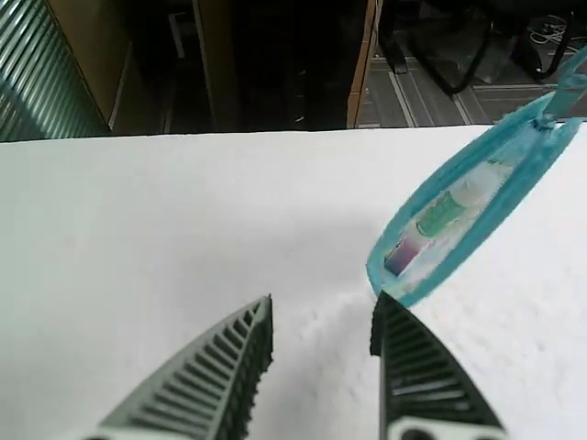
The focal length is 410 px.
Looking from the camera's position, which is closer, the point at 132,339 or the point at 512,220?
the point at 132,339

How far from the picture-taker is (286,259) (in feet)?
1.47

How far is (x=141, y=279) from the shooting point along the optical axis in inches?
16.78

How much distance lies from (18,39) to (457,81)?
1897 mm

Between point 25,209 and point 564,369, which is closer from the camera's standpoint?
point 564,369

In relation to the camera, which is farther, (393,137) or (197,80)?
(197,80)

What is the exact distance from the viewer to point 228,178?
1.716 ft

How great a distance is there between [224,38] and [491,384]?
1295 mm

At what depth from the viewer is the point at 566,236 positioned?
0.49m

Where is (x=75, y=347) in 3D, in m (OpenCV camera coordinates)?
(-0.198, 0.116, 0.378)

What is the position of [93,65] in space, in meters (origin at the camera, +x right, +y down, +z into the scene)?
(-0.586, -0.453, 1.216)

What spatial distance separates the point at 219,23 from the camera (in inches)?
51.76

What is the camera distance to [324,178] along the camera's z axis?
1.738ft

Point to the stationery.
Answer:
[440,215]

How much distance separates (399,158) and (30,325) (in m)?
0.46

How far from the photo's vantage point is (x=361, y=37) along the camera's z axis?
1234 mm

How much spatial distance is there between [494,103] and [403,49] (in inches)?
23.71

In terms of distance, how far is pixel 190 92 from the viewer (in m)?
1.96
